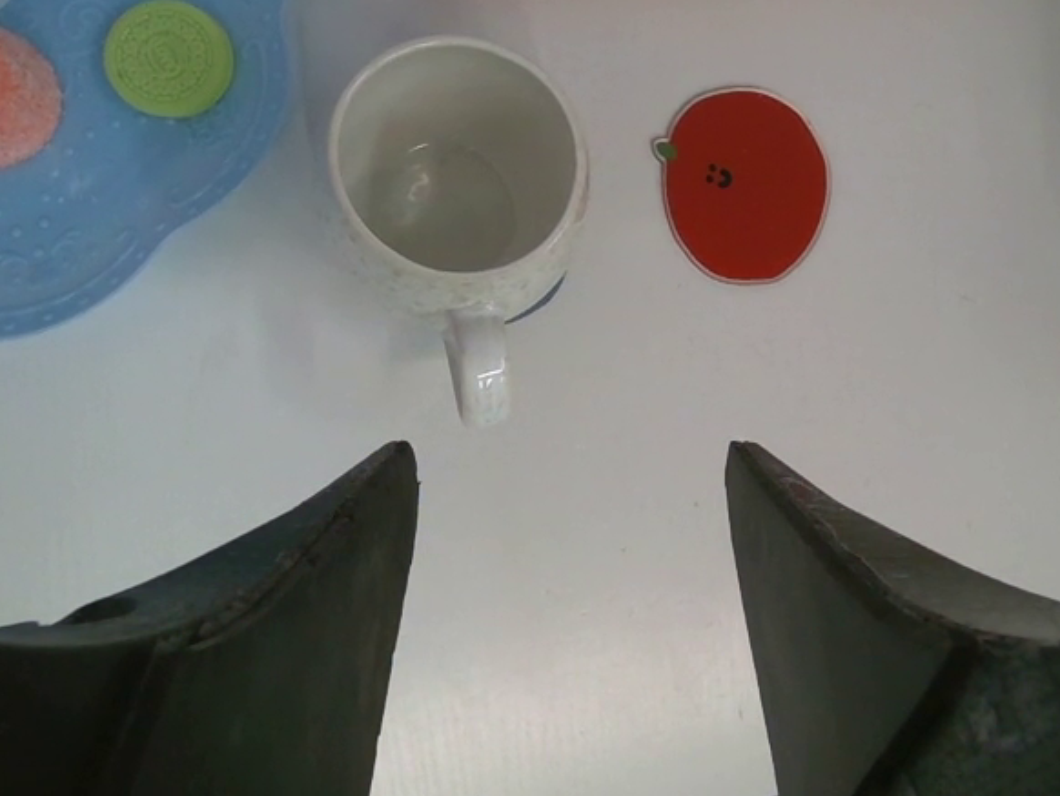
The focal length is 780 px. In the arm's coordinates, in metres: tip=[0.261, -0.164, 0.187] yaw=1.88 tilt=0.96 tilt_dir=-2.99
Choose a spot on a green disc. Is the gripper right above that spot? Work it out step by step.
Green disc: pixel (170, 62)
Spot straight below the gripper: (483, 435)
Error right in the picture ≈ -0.118 m
Error up in the picture ≈ 0.142 m
Picture right, in the arm's axes = (cos(yaw), sin(yaw)) = (cos(1.88), sin(1.88)) = (-0.304, 0.953)
Picture up, in the arm's axes = (-sin(yaw), cos(yaw)) = (-0.953, -0.304)
Move = error right × picture right + error up × picture up = -0.118 × (-0.304, 0.953) + 0.142 × (-0.953, -0.304) = (-0.099, -0.156) m
Goal = tip + move = (0.261, -0.164) + (-0.099, -0.156) = (0.162, -0.320) m
Distance to move = √((-0.099)² + (-0.156)²) = 0.185 m
Lined up (within 0.02 m)? 0.185 ≥ 0.02, so no
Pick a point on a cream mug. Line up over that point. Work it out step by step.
Cream mug: pixel (454, 137)
Spot straight below the gripper: (483, 435)
Error right in the picture ≈ -0.013 m
Error up in the picture ≈ 0.117 m
Picture right, in the arm's axes = (cos(yaw), sin(yaw)) = (cos(1.88), sin(1.88)) = (-0.304, 0.953)
Picture up, in the arm's axes = (-sin(yaw), cos(yaw)) = (-0.953, -0.304)
Move = error right × picture right + error up × picture up = -0.013 × (-0.304, 0.953) + 0.117 × (-0.953, -0.304) = (-0.108, -0.048) m
Goal = tip + move = (0.261, -0.164) + (-0.108, -0.048) = (0.153, -0.212) m
Distance to move = √((-0.108)² + (-0.048)²) = 0.118 m
Already lined up (within 0.02 m)? 0.118 ≥ 0.02, so no
